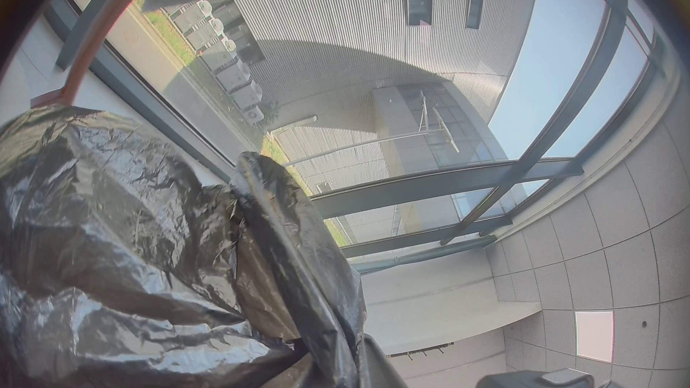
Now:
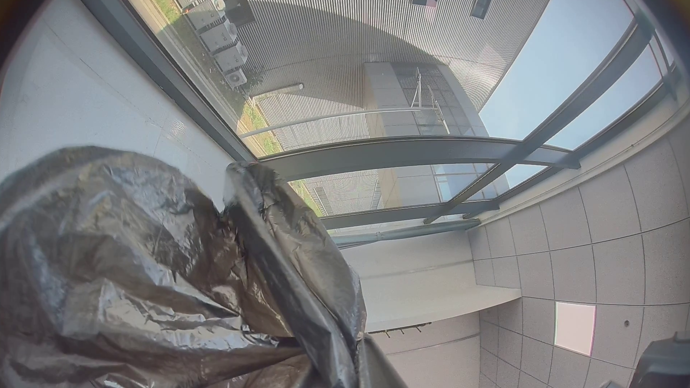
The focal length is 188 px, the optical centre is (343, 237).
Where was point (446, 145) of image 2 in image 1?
[443, 179]
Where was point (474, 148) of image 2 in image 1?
[470, 176]
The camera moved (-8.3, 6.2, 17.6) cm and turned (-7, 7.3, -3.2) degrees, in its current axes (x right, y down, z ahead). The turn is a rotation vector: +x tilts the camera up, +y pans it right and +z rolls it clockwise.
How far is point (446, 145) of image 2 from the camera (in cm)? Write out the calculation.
Same point in image 1: (443, 179)
Lens distortion: too large to triangulate
Depth ≈ 99.2 cm
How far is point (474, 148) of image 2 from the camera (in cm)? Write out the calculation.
Same point in image 1: (470, 176)
Lens distortion: too large to triangulate
Depth ≈ 99.6 cm
